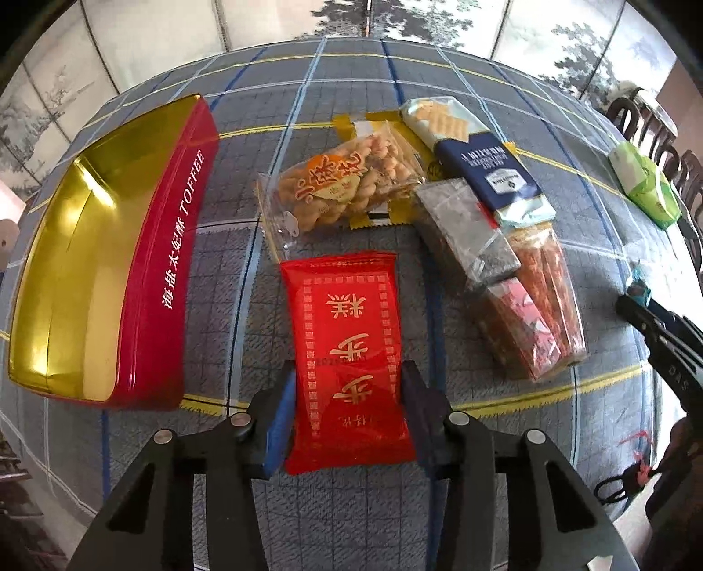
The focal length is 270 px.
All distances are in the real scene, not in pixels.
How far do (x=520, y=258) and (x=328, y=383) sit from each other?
12.2 centimetres

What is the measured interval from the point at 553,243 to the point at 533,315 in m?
0.06

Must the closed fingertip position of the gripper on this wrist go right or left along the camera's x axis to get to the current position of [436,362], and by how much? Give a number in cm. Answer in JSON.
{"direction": "right", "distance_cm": 4.4}

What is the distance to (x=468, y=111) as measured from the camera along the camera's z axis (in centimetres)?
15.1

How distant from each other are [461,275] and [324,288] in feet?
0.22

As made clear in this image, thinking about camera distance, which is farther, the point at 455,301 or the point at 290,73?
the point at 290,73

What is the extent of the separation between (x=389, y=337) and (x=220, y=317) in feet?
0.30

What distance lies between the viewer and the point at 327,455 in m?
0.10

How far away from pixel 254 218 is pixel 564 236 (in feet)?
0.77

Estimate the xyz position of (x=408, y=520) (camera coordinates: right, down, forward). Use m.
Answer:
(0.028, 0.109, 0.098)

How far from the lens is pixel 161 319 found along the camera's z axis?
0.11 m

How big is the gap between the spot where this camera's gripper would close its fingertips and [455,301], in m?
0.07

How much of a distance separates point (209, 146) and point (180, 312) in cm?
13.7

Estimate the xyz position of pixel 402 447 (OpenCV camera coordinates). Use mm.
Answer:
(22, 64, 102)

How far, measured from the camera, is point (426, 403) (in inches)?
3.29

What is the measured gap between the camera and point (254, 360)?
0.13m

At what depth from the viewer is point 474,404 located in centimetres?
12.2

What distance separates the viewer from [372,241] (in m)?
0.15

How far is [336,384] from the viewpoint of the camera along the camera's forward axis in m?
0.10

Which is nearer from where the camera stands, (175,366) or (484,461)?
(484,461)

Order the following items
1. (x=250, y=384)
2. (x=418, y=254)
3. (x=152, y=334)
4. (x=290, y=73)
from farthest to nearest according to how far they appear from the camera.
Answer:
1. (x=290, y=73)
2. (x=418, y=254)
3. (x=250, y=384)
4. (x=152, y=334)

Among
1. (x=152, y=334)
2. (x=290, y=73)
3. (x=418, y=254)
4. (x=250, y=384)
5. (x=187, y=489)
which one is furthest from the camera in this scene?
(x=290, y=73)

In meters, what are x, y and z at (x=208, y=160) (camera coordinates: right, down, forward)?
(-0.111, -0.108, 0.172)

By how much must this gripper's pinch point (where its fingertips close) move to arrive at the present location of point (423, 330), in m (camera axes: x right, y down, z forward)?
(0.038, -0.019, 0.005)

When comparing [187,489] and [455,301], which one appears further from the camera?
[455,301]

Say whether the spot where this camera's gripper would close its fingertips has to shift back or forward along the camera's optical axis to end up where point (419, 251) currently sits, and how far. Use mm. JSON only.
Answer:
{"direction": "forward", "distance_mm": 21}

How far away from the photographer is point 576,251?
15.9cm
